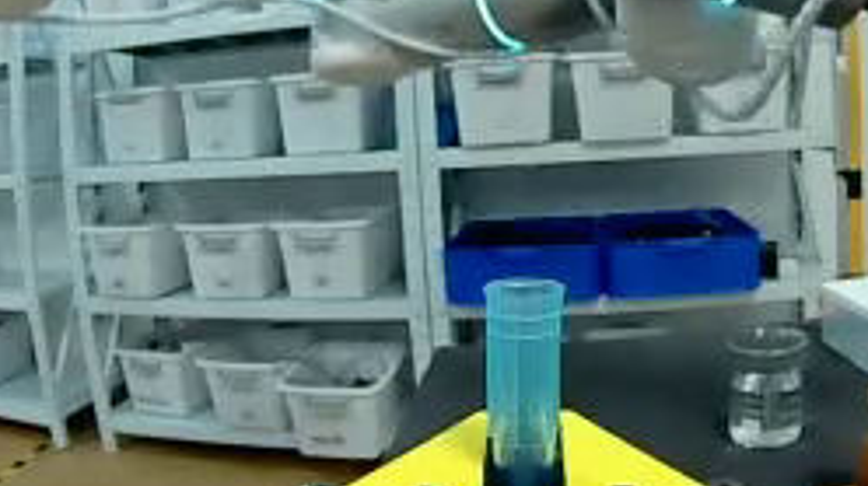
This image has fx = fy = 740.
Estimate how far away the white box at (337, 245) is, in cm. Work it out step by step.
Actual span ≈ 24.1 cm
Opposite edges: (333, 216), (346, 299)
Span in the image = √((346 − 333)² + (299 − 216)²) = 84 px
Distance = focal length × actual span / span in the image = 740 × 24.1 / 84 = 212.3 cm
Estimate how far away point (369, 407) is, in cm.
189.7
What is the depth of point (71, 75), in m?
2.073
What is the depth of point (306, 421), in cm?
190.8
